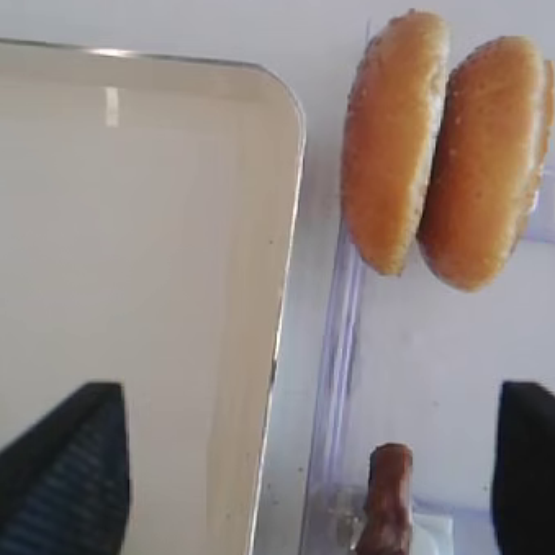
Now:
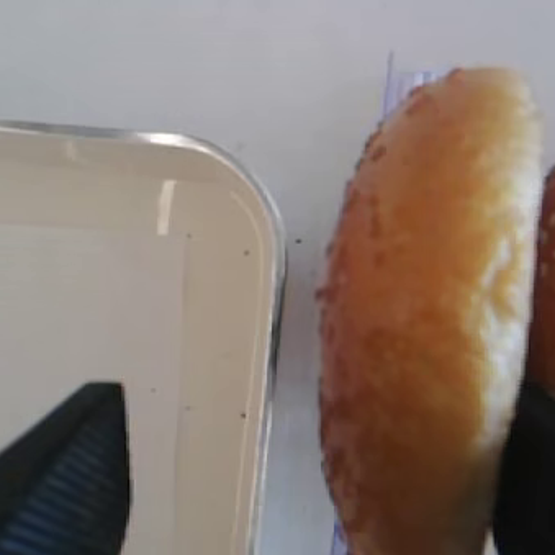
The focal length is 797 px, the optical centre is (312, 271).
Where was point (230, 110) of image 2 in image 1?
[272, 63]
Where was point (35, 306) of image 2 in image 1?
[144, 179]
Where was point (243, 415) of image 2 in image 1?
[273, 241]
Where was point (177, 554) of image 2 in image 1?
[230, 331]
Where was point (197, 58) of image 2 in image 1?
[253, 32]
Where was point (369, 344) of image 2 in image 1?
[374, 114]
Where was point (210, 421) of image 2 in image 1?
[253, 248]
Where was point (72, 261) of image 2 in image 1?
[170, 151]
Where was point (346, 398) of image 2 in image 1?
[361, 145]
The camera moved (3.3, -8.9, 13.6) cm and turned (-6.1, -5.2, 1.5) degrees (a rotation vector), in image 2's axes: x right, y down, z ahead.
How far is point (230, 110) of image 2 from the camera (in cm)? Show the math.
Same point in image 1: (272, 63)
Lens distortion: small
Corrected for the turn = (272, 63) rotated by (6.1, 5.2, -1.5) degrees = (338, -30)
Shift in y = -30 - 110 = -140 px
Pixels from centre = -30 - 271 = -301 px
Depth = (focal length · move down - pixels from centre · move ahead) / shift = (797 · (-8.9) - (-301) · 13.6) / (-140) = (-7093.3 - (-4093.6)) / (-140) = -2999.7 / (-140) = 21.4 cm
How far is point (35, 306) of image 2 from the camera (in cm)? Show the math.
Same point in image 1: (144, 179)
Lens distortion: small
Corrected for the turn = (144, 179) rotated by (6.1, 5.2, -1.5) degrees = (213, 97)
Shift in y = 97 - 306 = -209 px
Pixels from centre = 97 - 271 = -174 px
Depth = (focal length · move down - pixels from centre · move ahead) / shift = (797 · (-8.9) - (-174) · 13.6) / (-209) = (-7093.3 - (-2366.4)) / (-209) = -4726.9 / (-209) = 22.6 cm
